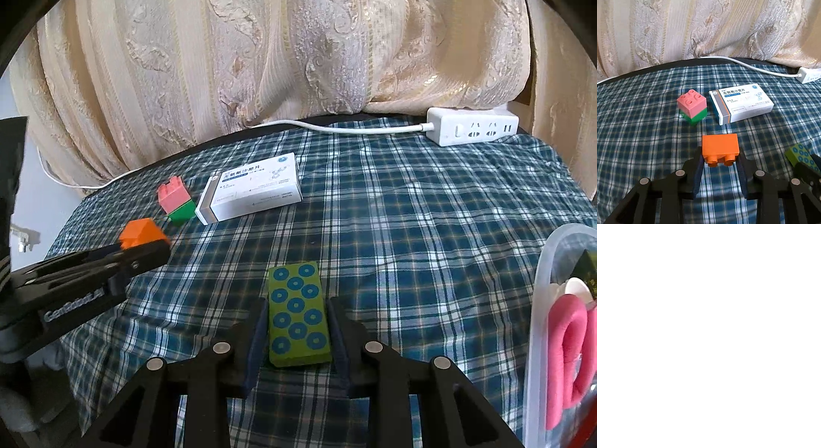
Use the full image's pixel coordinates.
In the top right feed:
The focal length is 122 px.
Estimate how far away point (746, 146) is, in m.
0.17
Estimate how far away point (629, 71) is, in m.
0.30
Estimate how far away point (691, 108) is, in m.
0.16
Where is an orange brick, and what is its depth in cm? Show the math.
Location: (720, 149)
Opposite edges: (702, 151), (739, 149)
Size in the image = sqrt((739 - 702)^2 + (151 - 149)^2) = 37 px
Actual size ≈ 3.1 cm
Distance from the camera = focal length * actual size / size in the image = 122 * 3.1 / 37 = 10.2 cm
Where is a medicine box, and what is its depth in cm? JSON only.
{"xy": [741, 103], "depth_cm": 19.0}
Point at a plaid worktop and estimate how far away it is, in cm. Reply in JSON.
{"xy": [620, 142], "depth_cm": 15.5}
